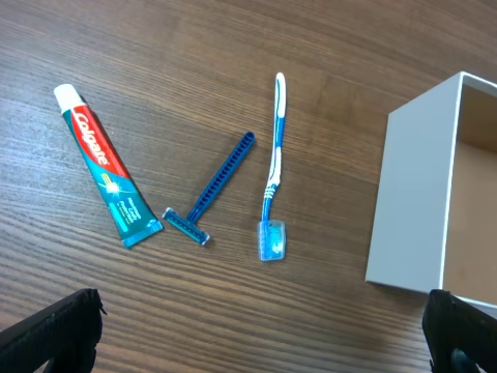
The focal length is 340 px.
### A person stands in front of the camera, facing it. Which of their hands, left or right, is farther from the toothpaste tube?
left

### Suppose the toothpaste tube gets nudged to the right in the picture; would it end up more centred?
yes

